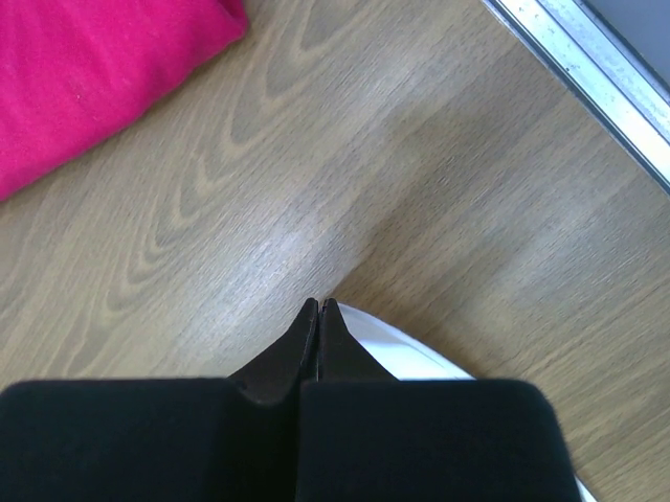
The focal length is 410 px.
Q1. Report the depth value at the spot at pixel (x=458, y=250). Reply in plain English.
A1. Roughly 178 mm from the viewpoint.

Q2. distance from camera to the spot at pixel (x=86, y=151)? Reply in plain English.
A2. The depth is 197 mm.

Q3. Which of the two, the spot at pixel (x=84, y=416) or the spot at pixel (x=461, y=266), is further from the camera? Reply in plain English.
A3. The spot at pixel (x=461, y=266) is further away.

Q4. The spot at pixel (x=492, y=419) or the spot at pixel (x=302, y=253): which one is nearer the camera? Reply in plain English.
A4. The spot at pixel (x=492, y=419) is closer.

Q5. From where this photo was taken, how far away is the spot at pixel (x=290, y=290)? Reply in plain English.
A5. I'd say 198 mm.

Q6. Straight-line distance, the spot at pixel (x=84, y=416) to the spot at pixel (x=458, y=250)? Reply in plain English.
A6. ~162 mm

